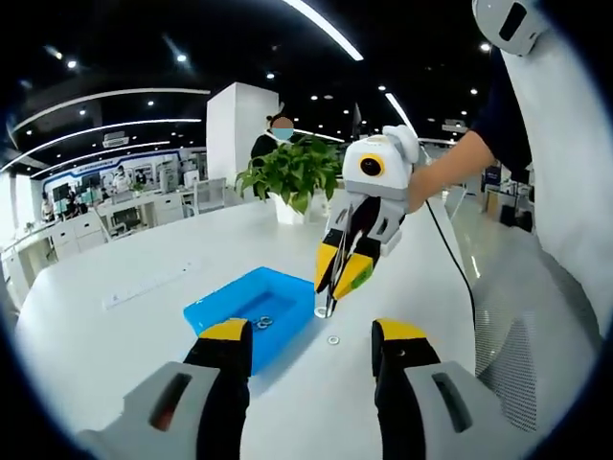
Prompt: Distance of pixel x=233, y=150 from the lens, in meters? Tell me briefly.
Response: About 3.0m.

Prompt: So how far away from us is pixel x=175, y=187 in this picture, in meters? Tell me briefly.
Response: Maybe 2.8m.

Prompt: depth from camera for pixel x=238, y=115
Report lengths in meters. Tell me briefly.
Response: 2.8m or so.

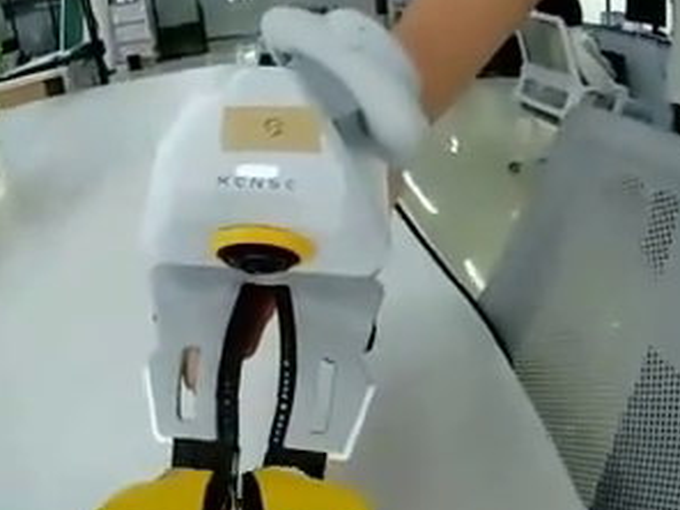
Prompt: Distance of pixel x=566, y=329 from the lens, in meters? Tell me briefly.
Response: About 0.3m.

Prompt: So how far away from us is pixel x=26, y=168 in this picture, in meters? Tell me briefly.
Response: Maybe 0.7m.

Prompt: depth from camera for pixel x=47, y=274
Report lengths in meters. Tell me briefly.
Response: 0.4m or so.

